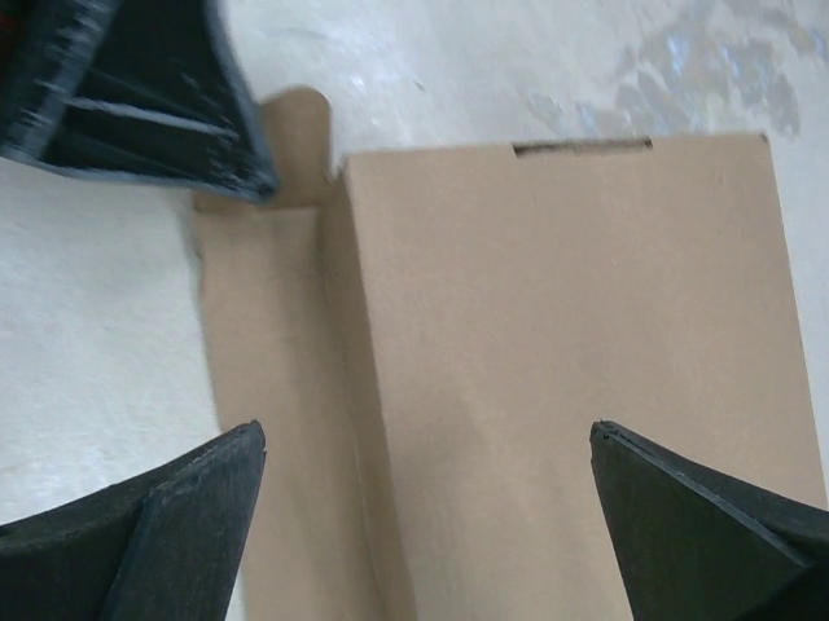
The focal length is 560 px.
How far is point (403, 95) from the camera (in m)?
0.26
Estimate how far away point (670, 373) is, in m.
0.21
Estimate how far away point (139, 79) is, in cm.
14.9
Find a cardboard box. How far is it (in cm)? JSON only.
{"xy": [552, 278], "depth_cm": 20.2}
